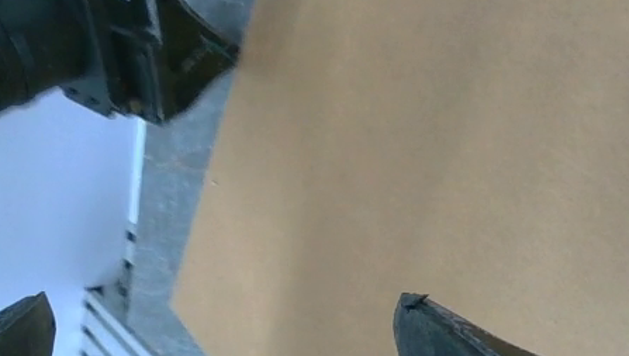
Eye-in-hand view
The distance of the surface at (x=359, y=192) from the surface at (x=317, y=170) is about 3.3 cm.
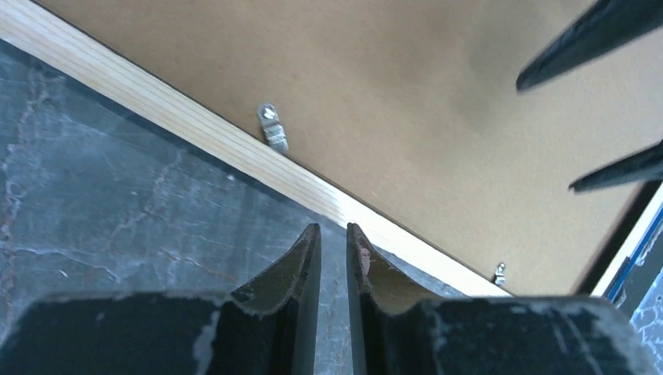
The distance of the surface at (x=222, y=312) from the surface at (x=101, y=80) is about 11.5 cm.
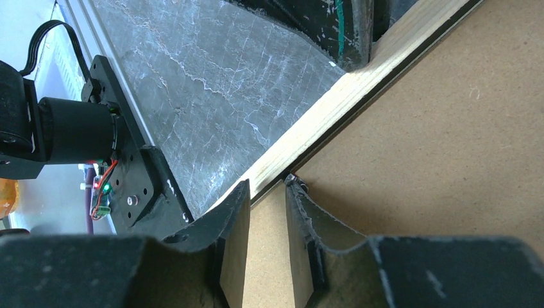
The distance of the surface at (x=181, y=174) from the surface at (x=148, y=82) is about 10.3 cm.
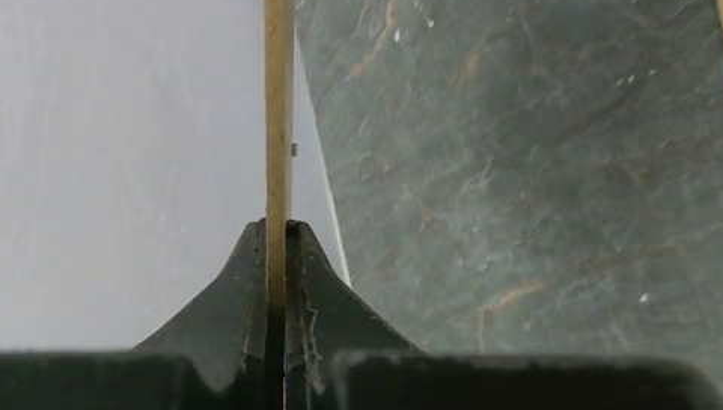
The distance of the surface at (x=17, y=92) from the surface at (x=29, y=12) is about 9.0 cm.
